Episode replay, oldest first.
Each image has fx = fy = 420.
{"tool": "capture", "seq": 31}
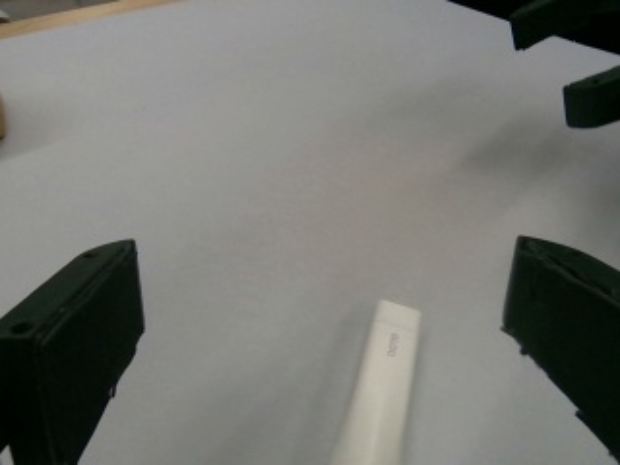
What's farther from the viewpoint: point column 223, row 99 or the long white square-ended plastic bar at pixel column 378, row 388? point column 223, row 99
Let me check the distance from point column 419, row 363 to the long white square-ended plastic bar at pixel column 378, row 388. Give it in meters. about 0.039 metres
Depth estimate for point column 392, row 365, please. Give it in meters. about 0.159 metres
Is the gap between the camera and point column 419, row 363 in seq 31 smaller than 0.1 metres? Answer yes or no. no
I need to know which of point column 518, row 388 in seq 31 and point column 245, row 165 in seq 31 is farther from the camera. point column 245, row 165 in seq 31
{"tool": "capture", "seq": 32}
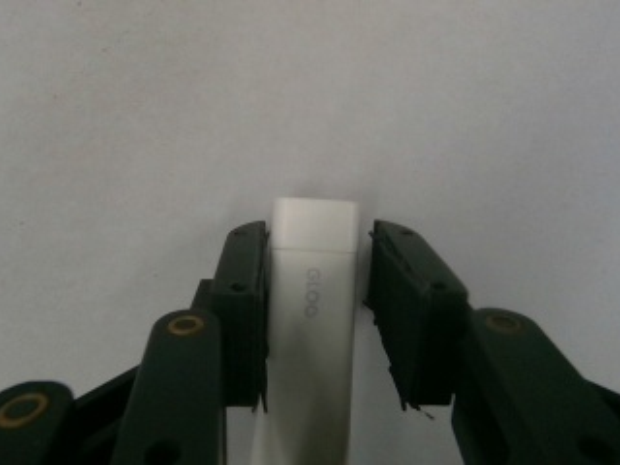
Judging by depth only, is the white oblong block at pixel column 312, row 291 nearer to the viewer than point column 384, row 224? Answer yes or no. yes
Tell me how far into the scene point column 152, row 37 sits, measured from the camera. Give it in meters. about 0.114 metres
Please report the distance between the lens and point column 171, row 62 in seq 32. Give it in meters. about 0.114 metres
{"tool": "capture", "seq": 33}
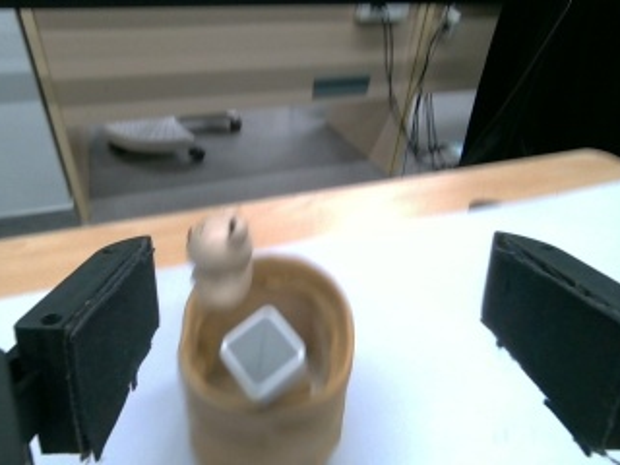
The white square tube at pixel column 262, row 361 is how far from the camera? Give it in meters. about 0.123 metres
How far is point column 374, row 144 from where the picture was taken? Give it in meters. about 1.788 metres
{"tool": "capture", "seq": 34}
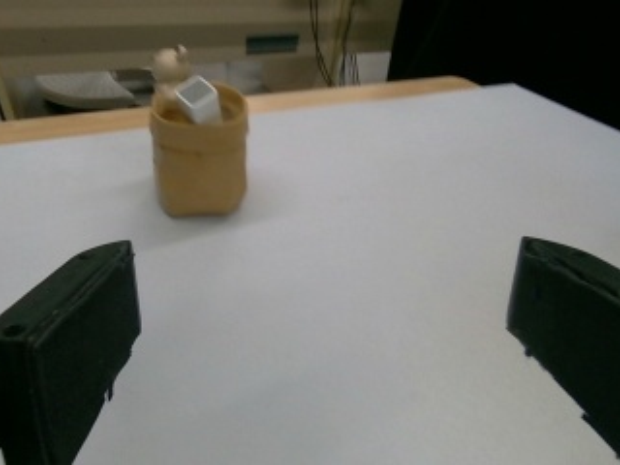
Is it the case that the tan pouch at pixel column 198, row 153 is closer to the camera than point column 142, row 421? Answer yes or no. no
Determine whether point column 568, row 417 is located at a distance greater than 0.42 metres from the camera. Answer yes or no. no
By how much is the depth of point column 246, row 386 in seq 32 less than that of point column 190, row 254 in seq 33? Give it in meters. 0.092 metres
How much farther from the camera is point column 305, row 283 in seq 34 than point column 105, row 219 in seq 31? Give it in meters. 0.053 metres
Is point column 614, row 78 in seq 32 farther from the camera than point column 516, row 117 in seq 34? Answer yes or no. no
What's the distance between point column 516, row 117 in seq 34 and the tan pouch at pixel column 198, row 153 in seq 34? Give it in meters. about 0.455 metres
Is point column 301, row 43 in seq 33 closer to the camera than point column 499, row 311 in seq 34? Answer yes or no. no
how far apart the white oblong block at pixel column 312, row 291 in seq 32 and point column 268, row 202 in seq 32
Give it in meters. about 0.040 metres
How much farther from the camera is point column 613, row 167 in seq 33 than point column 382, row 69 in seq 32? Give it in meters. 0.414 metres
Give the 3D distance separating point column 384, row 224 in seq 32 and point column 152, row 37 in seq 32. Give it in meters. about 0.082 metres
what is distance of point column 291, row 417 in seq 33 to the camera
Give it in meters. about 0.136 metres
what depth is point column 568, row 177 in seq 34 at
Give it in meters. about 0.443 metres
